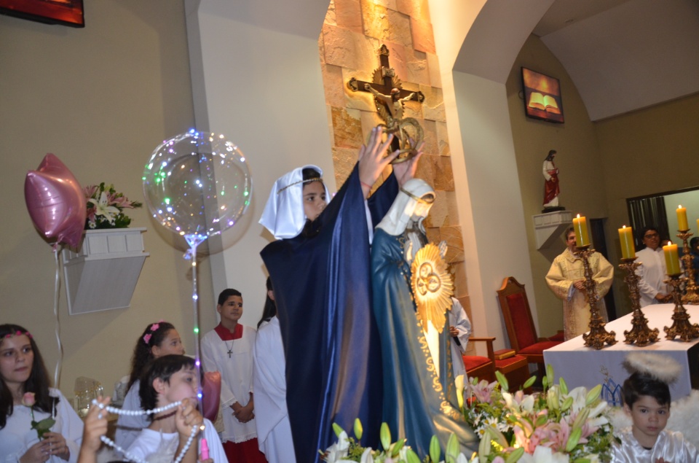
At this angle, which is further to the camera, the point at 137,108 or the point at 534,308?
the point at 534,308

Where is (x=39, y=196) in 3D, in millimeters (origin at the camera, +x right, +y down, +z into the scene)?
(-1650, -186, 3412)

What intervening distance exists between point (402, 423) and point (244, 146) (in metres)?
3.47

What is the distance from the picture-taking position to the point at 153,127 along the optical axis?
4.98 meters

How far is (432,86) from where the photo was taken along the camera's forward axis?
783 centimetres

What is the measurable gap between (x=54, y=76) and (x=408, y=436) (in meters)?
3.67

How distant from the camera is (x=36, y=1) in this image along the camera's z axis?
4.29 m

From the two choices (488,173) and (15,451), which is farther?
(488,173)

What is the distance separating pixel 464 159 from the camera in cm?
780

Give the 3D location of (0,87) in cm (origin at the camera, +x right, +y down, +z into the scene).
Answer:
(-227, -93, 416)

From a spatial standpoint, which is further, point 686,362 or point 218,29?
point 218,29

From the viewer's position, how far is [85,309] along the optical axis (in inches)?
171

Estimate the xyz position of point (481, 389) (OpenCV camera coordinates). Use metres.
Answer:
(0.54, 0.65, 2.62)

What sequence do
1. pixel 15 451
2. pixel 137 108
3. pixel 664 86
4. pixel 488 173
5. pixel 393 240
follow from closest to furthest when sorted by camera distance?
1. pixel 393 240
2. pixel 15 451
3. pixel 137 108
4. pixel 488 173
5. pixel 664 86

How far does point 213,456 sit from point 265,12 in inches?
160

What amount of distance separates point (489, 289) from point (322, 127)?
127 inches

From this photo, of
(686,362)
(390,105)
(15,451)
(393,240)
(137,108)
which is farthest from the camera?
(390,105)

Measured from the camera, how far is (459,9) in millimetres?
7684

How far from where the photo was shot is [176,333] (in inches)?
149

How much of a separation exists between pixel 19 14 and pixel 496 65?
589 centimetres

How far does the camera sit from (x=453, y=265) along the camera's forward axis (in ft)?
25.2

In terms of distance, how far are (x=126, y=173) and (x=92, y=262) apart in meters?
0.92

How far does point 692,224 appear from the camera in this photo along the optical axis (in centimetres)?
1159
